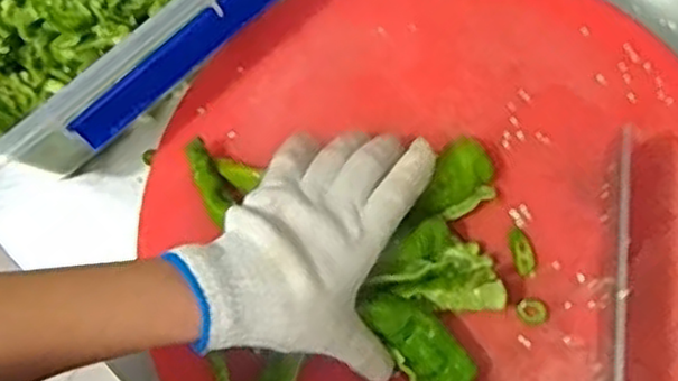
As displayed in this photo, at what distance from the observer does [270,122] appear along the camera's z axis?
1.847 feet

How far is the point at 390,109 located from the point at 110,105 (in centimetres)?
18.7

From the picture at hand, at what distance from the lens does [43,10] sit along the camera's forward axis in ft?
1.791

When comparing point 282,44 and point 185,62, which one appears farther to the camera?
point 282,44

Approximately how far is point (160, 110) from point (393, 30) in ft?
0.586

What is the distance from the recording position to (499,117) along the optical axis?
550 mm

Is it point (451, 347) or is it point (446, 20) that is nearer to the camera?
point (451, 347)

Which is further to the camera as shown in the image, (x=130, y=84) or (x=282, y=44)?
(x=282, y=44)

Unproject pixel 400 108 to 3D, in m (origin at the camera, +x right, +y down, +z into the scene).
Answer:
(0.044, -0.057, 0.558)

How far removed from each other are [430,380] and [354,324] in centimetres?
6.5

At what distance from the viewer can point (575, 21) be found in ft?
1.833

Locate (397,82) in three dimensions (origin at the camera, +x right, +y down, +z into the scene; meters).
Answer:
(0.041, -0.076, 0.559)

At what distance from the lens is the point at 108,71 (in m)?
0.478

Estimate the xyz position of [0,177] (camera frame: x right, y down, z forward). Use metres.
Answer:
(-0.244, -0.010, 0.589)

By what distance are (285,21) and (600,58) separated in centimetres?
22.2

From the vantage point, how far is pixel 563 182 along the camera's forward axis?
21.13 inches

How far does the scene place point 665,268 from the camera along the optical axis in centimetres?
52.2

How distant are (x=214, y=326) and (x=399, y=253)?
133mm

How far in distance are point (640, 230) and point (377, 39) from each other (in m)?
0.221

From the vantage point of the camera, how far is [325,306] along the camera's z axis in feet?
1.502

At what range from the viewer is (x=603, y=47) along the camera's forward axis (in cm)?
55.4
